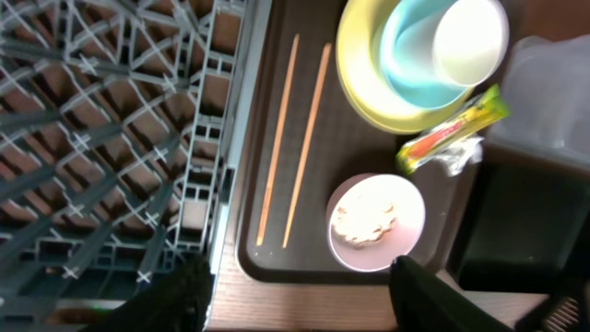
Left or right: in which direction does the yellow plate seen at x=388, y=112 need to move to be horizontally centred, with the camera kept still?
Left

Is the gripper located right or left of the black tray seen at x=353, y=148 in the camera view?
Left

